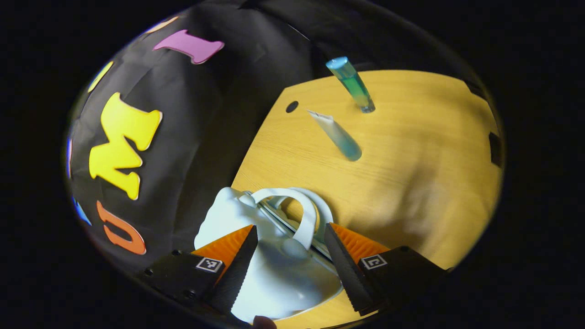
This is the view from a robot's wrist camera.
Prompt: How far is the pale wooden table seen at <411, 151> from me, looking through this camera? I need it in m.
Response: 0.20

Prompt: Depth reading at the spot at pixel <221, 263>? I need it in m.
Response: 0.06

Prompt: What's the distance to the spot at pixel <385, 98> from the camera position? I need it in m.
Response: 0.26

